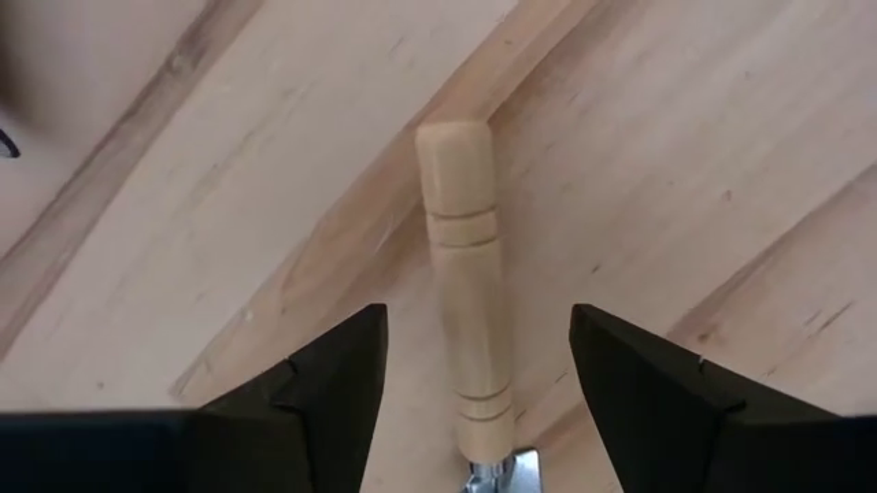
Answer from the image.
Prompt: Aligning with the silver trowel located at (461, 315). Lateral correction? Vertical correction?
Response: 0.5 cm left and 0.2 cm up

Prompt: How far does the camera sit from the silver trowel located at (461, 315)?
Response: about 11.0 cm

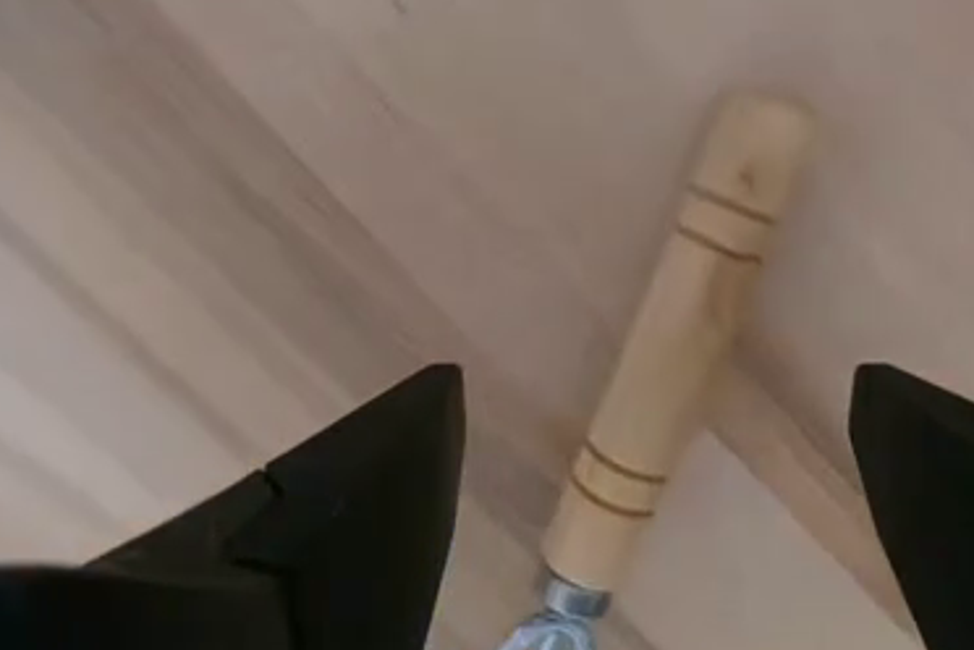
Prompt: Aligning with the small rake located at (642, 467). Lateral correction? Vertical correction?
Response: 0.1 cm left and 3.1 cm down

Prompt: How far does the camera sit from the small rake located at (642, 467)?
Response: about 15.1 cm

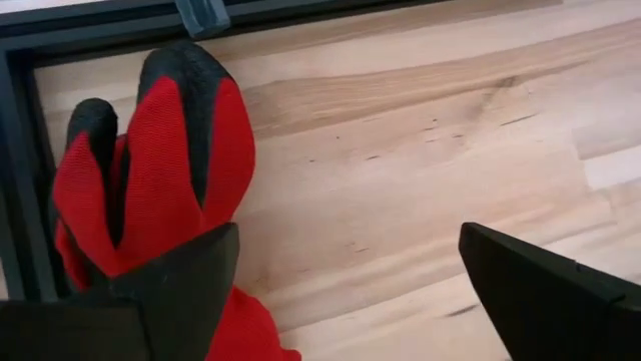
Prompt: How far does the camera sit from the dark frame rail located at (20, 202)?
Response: about 15.7 cm

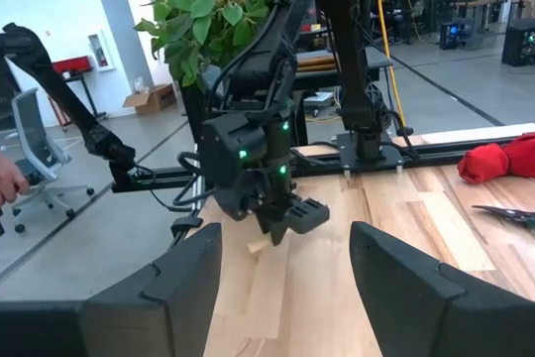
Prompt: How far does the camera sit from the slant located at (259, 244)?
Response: about 53.6 cm

